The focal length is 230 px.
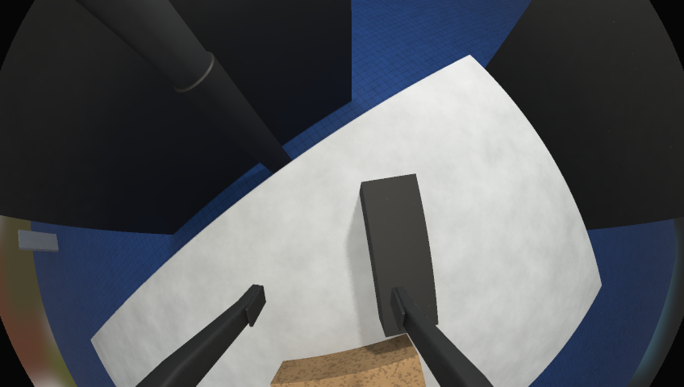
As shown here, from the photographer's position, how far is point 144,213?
0.608 metres

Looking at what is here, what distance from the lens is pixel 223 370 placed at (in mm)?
218

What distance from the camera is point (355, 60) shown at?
100.4cm

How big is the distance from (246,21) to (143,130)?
0.351m

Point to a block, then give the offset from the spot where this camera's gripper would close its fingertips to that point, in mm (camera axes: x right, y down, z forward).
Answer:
(398, 246), offset (59, -13, 72)

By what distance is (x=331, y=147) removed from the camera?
10.49 inches

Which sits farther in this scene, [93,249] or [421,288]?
[93,249]

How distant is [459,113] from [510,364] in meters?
0.384

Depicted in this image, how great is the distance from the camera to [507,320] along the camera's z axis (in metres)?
0.217

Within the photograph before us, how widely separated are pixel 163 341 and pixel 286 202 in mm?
319

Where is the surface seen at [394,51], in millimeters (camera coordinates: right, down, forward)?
(275, -752, 1010)

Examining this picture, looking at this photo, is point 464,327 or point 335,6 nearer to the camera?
point 464,327

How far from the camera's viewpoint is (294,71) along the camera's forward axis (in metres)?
0.587

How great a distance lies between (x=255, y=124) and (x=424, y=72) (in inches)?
36.02

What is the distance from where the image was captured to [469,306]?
0.225 meters

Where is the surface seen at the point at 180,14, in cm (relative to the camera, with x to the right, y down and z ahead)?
(-29.0, -32.2, 23.8)

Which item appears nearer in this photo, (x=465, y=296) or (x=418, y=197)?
(x=418, y=197)

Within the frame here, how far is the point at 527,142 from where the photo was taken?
0.851ft
